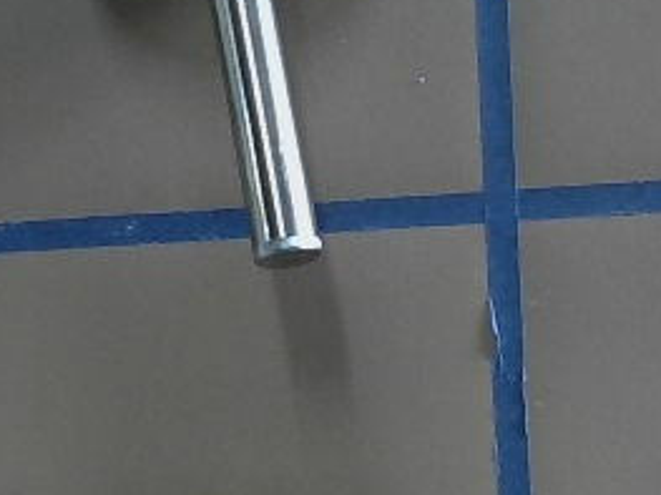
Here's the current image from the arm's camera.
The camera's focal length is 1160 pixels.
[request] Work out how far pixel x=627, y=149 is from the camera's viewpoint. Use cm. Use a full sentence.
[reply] The depth of pixel x=627, y=149 is 35.6 centimetres.
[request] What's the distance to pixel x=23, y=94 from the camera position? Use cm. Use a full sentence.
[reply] Relative to the camera, pixel x=23, y=94 sits at a depth of 38.4 centimetres.
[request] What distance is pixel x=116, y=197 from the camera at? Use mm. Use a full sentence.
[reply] From the lens, pixel x=116, y=197 is about 376 millimetres away.
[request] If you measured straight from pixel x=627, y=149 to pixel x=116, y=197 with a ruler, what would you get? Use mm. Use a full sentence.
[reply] As the crow flies, pixel x=627, y=149 to pixel x=116, y=197 is 161 millimetres.
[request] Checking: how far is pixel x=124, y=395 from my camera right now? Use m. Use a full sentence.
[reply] From where the picture was taken, pixel x=124, y=395 is about 0.369 metres away.
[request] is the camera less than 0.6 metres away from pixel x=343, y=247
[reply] Yes
